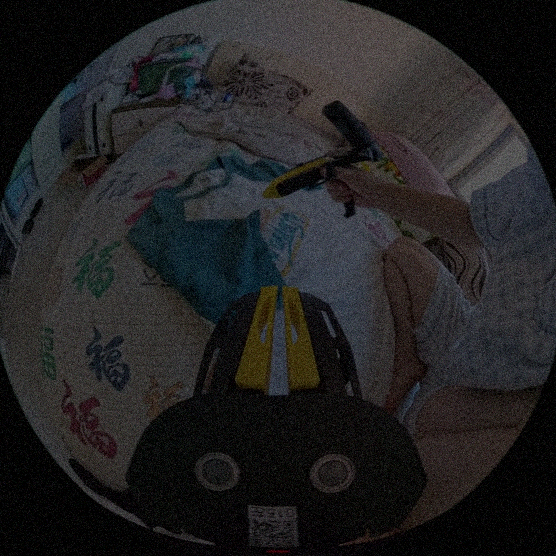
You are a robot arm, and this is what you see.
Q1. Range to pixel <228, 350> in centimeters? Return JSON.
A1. {"estimate_cm": 7.3}

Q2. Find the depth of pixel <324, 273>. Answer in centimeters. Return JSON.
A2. {"estimate_cm": 36.4}

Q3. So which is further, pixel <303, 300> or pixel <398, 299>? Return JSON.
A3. {"estimate": "pixel <398, 299>"}

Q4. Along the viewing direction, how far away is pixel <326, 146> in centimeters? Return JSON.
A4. {"estimate_cm": 99.8}

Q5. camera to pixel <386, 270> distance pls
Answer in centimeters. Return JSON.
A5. {"estimate_cm": 48.1}

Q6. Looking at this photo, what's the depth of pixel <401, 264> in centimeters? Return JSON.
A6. {"estimate_cm": 43.9}

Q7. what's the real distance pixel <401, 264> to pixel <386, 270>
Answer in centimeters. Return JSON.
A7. {"estimate_cm": 5.7}

